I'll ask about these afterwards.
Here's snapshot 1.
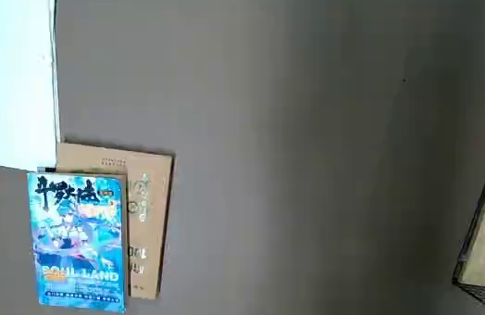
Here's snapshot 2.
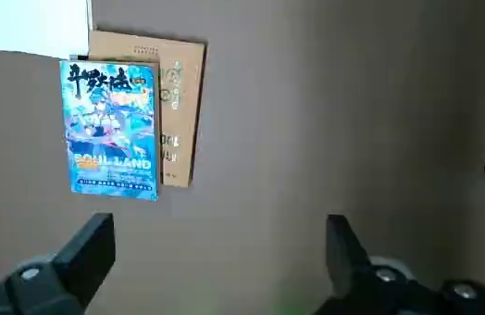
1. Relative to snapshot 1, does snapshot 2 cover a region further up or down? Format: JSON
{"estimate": "down"}
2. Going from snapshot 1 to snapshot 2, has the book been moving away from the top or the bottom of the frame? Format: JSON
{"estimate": "the bottom"}
